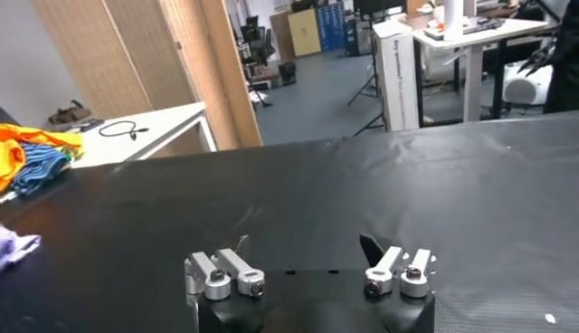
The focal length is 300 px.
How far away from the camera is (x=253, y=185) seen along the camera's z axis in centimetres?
51.1

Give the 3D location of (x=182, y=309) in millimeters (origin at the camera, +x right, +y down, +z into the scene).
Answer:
(-115, 144, 312)

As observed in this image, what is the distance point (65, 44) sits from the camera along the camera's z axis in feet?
6.93

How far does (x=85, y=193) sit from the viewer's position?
66.8 centimetres

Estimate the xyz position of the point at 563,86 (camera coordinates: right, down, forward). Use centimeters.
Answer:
(75.2, -23.6, 81.7)

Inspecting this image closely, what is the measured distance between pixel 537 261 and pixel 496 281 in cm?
4.5

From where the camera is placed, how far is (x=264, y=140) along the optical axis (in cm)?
301.5

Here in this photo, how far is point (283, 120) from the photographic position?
3432 millimetres

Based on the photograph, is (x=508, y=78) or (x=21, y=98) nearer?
(x=508, y=78)

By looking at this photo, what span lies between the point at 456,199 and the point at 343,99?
340.4 cm

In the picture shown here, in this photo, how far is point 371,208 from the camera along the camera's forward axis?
1.254 feet

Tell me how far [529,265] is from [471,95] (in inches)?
48.89

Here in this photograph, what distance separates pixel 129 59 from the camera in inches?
83.48

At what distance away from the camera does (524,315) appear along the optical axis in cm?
22.6

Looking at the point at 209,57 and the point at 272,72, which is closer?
the point at 209,57

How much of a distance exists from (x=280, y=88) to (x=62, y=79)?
2939 millimetres

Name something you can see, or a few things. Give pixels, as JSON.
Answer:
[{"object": "T-shirt", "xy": [12, 245]}]

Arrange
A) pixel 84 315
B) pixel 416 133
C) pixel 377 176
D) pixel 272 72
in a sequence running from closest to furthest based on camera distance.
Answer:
pixel 84 315, pixel 377 176, pixel 416 133, pixel 272 72
